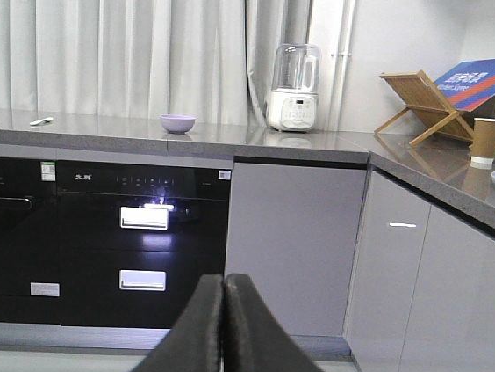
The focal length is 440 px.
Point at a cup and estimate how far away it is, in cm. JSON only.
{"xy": [487, 141], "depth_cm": 118.8}
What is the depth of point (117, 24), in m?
1.956
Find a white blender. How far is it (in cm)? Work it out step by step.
Position in the image: (295, 88)
Endpoints: (290, 130), (294, 44)
Apparent size = √((294 - 290)² + (130 - 44)²) = 86 px
Actual size ≈ 33.5 cm
Depth = focal length · actual size / apparent size = 440 · 33.5 / 86 = 171.4 cm
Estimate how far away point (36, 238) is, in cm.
154.0
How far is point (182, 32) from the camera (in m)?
1.981
